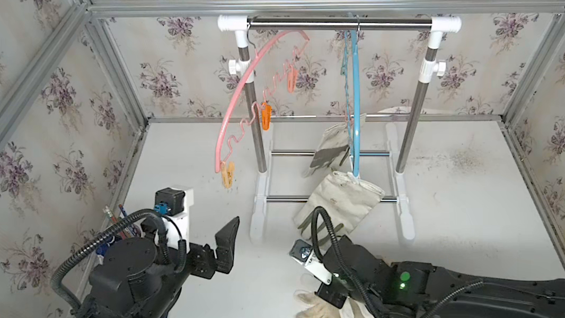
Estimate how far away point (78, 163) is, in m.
0.960
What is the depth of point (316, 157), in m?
0.978
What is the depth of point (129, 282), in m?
0.434
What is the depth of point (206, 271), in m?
0.568
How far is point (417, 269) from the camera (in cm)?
58.0
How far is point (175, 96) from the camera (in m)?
1.212
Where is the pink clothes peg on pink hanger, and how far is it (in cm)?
(292, 75), 92.6 cm
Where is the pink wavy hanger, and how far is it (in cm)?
(219, 135), 72.5 cm
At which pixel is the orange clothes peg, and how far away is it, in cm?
(266, 116), 87.2 cm
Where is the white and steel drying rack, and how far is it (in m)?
(240, 26), 0.702 m
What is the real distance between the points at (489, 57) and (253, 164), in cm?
75.0
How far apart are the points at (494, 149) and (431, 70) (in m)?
0.529
